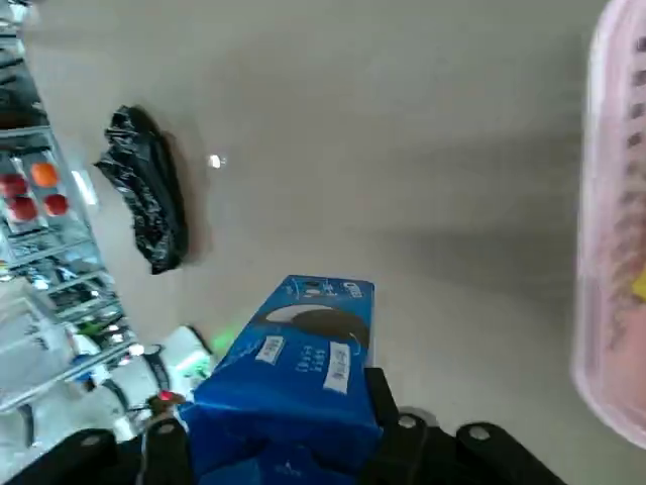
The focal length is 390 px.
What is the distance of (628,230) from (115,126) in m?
0.977

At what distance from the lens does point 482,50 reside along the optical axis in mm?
360

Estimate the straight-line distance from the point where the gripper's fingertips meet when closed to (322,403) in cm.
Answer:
4.1

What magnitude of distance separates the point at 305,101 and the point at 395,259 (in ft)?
0.805

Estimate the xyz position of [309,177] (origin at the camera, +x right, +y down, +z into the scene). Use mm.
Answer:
(-22, -98, 575)

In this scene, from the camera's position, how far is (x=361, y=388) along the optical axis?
5.02 inches

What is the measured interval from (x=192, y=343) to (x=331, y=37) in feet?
2.902

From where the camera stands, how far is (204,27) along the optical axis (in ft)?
2.043

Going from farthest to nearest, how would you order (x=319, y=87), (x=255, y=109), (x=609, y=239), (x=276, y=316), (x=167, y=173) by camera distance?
(x=167, y=173)
(x=255, y=109)
(x=319, y=87)
(x=609, y=239)
(x=276, y=316)

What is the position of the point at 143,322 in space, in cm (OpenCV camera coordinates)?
(-67.0, 29.2, 144.6)

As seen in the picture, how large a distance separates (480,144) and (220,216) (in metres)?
0.544

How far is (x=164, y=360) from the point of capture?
1049 mm

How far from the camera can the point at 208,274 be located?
3.024ft

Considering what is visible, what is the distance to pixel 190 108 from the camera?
0.733 m

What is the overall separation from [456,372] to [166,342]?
2.820 feet

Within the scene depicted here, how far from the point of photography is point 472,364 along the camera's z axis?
1.601ft

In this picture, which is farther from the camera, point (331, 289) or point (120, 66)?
point (120, 66)

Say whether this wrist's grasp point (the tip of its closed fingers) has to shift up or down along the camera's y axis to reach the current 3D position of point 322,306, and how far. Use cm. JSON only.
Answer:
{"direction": "up", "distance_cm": 2.1}

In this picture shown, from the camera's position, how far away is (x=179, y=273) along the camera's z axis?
104.5 cm

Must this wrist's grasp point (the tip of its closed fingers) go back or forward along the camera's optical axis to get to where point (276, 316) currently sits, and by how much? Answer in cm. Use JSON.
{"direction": "forward", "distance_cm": 3.6}

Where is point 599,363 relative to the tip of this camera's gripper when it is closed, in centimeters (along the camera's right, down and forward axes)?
(17.8, 1.9, 8.3)

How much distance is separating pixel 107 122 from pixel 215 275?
532 millimetres

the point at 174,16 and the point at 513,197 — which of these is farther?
the point at 174,16

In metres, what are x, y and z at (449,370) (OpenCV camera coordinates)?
(0.167, 0.168, 0.518)

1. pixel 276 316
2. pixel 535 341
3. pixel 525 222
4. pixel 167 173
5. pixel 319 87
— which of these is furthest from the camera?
pixel 167 173

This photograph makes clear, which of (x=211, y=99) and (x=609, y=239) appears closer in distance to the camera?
(x=609, y=239)

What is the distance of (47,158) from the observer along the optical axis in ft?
4.094
